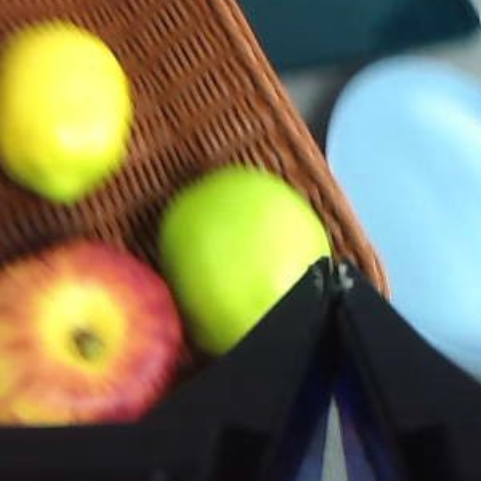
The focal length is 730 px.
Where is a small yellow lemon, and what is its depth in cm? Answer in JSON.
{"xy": [58, 111], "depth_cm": 28.9}
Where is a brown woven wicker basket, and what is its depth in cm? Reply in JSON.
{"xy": [217, 93], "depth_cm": 36.4}
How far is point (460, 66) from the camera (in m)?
0.552
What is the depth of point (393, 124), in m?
0.477
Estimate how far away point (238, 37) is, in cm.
35.8
